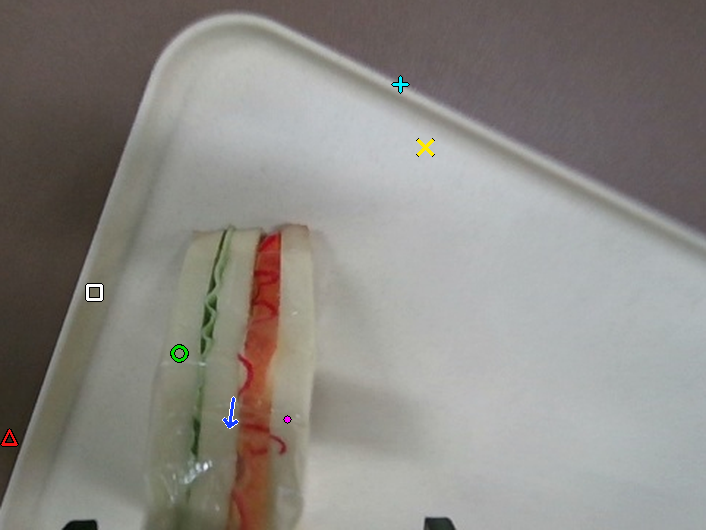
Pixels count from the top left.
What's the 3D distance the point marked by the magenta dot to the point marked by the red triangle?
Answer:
0.152 meters
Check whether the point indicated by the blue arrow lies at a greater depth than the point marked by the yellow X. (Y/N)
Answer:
N
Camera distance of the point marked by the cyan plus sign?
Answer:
0.223 meters
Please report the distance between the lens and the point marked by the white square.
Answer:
0.233 meters
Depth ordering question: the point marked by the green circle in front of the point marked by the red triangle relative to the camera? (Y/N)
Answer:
Y
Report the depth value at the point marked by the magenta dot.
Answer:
0.179 meters
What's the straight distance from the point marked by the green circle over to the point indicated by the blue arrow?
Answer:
0.032 meters
